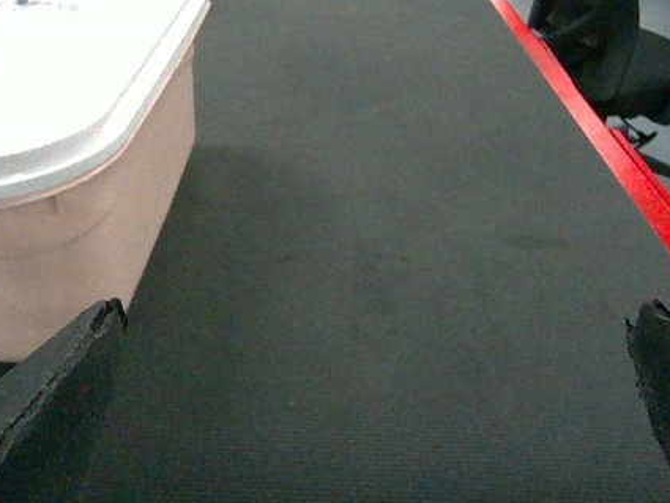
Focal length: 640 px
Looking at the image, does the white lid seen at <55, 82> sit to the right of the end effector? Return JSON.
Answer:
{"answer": false}
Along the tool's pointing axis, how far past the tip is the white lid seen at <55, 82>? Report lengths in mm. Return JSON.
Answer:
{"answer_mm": 231}
